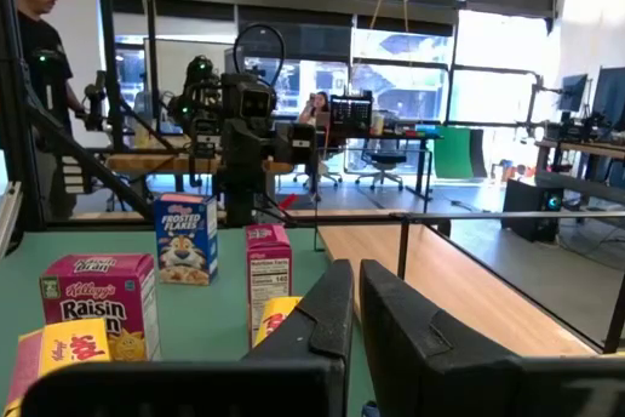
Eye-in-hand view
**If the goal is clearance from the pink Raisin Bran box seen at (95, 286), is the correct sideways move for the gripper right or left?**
right

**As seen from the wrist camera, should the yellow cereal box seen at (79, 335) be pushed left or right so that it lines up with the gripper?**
right

